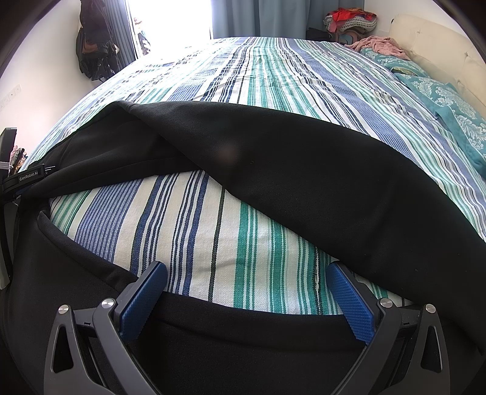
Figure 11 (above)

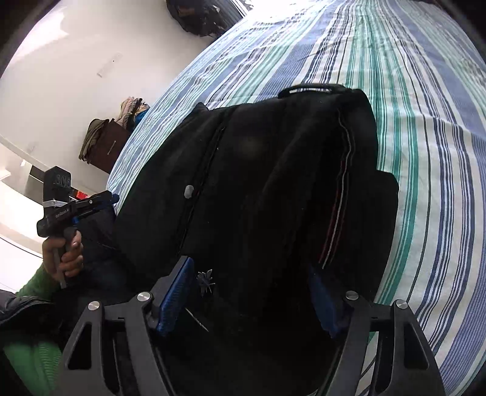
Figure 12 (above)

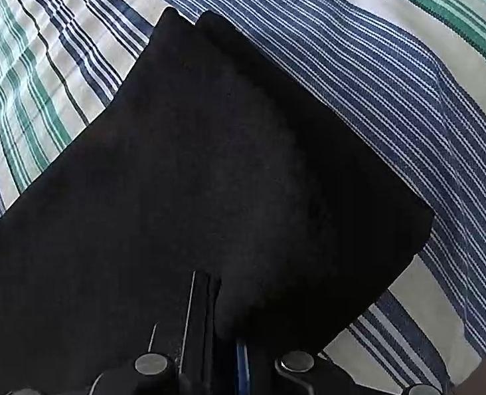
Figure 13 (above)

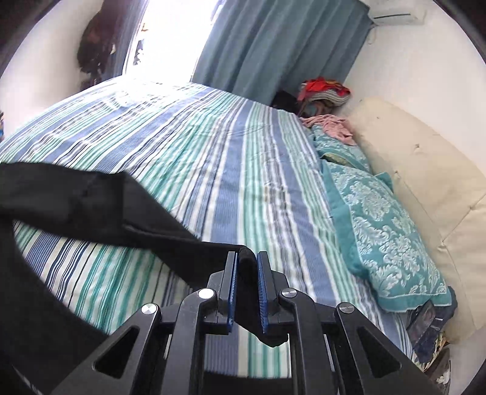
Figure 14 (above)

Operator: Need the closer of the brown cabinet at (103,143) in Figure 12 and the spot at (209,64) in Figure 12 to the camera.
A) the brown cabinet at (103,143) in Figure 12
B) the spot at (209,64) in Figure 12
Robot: B)
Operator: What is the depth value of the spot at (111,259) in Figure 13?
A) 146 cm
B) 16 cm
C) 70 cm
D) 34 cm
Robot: B)
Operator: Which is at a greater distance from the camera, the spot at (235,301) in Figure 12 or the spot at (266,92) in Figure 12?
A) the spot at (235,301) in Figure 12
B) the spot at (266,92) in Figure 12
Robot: B)
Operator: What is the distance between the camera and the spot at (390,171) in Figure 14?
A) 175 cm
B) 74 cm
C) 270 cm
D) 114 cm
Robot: B)
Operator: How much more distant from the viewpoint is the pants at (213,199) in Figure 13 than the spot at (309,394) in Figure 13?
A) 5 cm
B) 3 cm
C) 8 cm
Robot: C)
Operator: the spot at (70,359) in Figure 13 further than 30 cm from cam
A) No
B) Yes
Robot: A)
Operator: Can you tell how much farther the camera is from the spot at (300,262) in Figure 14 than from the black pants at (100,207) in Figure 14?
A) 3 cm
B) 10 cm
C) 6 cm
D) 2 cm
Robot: B)
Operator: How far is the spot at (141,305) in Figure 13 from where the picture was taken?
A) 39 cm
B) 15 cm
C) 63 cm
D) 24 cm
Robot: B)
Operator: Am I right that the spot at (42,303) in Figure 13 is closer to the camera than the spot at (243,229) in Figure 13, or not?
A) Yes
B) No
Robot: B)
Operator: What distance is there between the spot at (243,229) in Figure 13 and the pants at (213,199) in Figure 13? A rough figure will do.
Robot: 2 cm
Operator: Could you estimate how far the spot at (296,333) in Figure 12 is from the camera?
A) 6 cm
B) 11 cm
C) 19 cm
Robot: B)
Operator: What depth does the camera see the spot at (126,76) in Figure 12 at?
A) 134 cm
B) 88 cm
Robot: A)
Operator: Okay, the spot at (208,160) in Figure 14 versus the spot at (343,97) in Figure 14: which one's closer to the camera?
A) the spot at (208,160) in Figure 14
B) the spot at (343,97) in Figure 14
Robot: A)
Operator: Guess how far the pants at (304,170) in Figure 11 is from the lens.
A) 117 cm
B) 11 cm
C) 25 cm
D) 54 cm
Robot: B)
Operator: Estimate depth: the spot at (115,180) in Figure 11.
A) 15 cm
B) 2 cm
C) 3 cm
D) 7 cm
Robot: A)
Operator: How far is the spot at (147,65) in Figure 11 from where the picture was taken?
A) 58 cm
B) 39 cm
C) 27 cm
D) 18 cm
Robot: A)
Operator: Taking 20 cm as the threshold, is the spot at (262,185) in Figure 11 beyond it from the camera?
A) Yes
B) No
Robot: B)
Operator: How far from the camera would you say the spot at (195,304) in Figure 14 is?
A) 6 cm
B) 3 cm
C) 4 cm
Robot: A)
